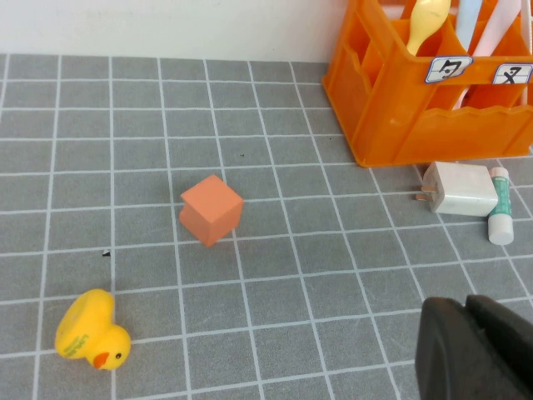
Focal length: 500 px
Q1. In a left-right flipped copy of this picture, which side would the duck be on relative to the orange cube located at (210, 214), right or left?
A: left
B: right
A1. B

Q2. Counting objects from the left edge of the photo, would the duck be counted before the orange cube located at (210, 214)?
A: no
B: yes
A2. B

